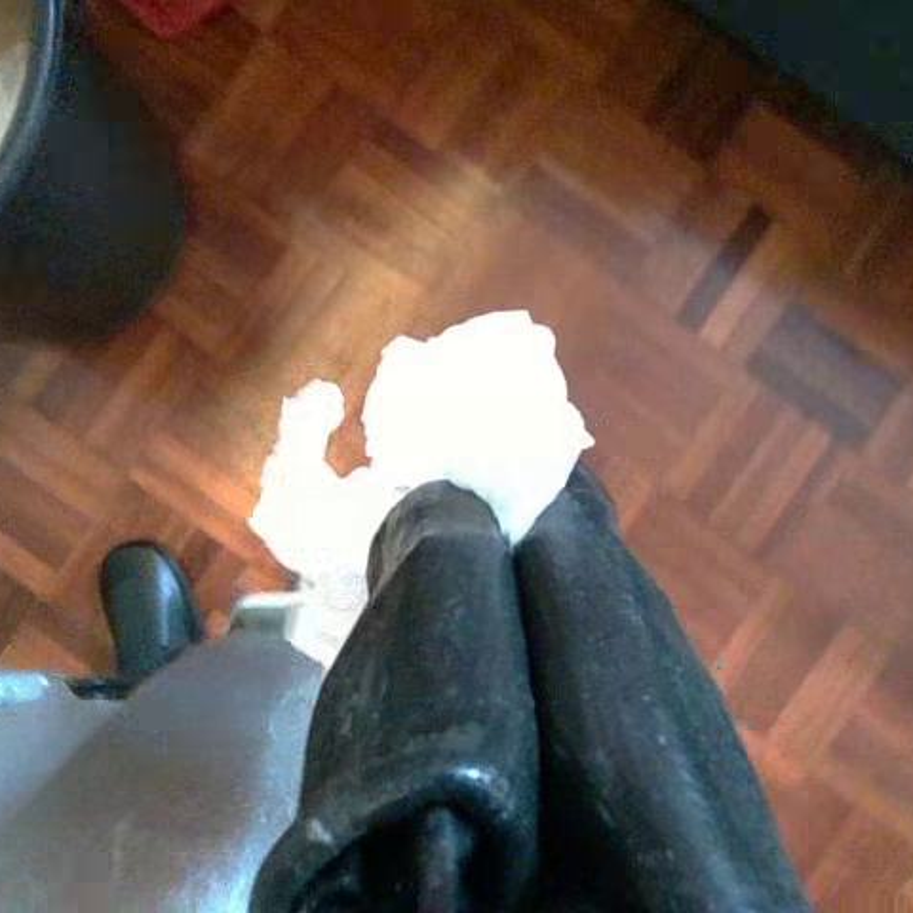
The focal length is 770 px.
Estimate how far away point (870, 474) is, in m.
0.664
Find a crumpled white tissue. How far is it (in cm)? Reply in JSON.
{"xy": [434, 436], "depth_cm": 9.2}
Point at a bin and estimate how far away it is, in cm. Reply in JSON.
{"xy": [0, 181], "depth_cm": 35.9}
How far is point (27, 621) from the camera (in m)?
0.636
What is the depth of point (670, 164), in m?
0.652
